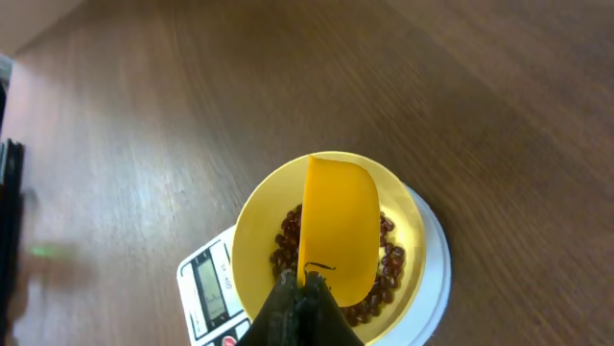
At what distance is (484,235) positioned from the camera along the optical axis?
0.762ft

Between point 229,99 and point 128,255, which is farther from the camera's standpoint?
point 229,99

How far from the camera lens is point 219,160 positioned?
14.07 inches

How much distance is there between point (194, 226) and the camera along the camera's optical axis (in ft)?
1.081

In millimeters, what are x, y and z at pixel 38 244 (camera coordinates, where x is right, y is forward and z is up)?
(-352, 409, -95)

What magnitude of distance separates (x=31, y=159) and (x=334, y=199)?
60.3 cm

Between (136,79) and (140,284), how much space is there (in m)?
0.331

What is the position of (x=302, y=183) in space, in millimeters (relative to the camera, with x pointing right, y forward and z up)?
(-1, 231, -8)

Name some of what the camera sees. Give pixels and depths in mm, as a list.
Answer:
- bowl [256, 221]: 222 mm

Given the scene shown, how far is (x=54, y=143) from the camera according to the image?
1.647ft

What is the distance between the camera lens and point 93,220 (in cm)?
39.0

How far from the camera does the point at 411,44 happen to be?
334 millimetres

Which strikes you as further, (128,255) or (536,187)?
(128,255)

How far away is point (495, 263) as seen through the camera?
22.2 centimetres

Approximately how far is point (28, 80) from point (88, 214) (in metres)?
0.461

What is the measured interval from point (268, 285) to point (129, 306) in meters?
0.196

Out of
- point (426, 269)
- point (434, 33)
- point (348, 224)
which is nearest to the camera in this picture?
point (348, 224)

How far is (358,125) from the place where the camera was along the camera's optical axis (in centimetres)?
31.3
